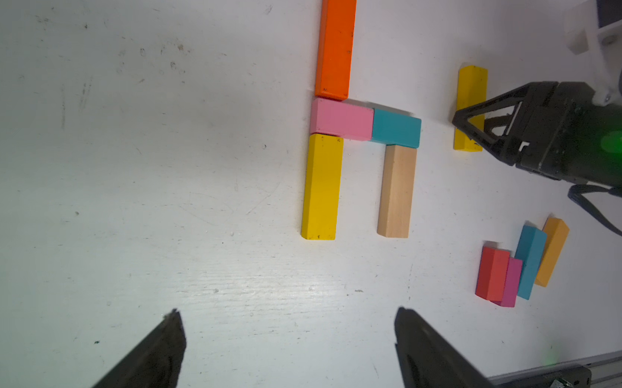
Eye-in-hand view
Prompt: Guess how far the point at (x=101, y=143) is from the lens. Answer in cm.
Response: The depth is 17.0 centimeters.

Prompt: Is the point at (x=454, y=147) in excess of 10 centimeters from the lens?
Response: Yes.

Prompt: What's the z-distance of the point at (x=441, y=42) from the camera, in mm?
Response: It's roughly 282 millimeters from the lens.

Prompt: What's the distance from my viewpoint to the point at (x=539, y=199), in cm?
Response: The camera is 37.4 centimeters from the point at (x=539, y=199).

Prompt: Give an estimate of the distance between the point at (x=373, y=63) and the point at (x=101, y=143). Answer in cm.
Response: ~24.6 centimeters

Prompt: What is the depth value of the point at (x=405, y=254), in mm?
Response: 289 millimeters, roughly.

